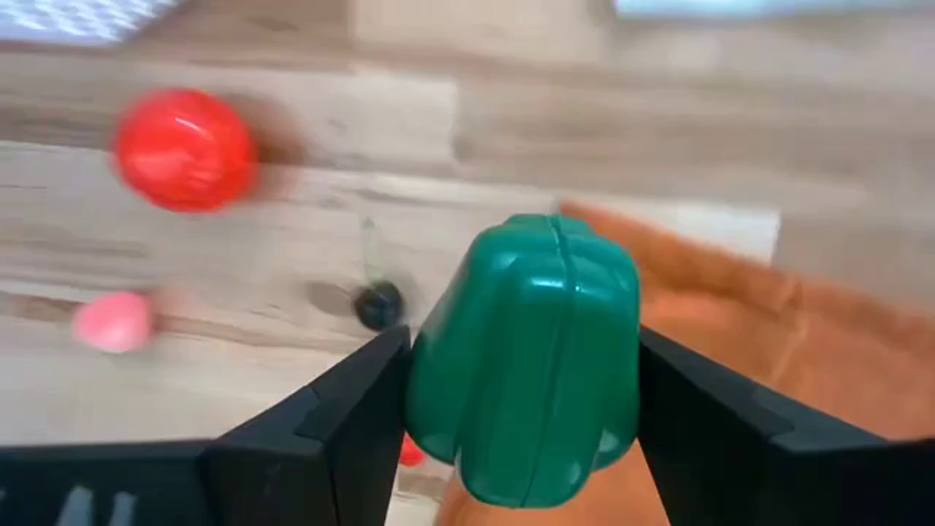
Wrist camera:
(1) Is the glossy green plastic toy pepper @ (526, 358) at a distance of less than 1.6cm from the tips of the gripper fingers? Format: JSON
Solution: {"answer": false}
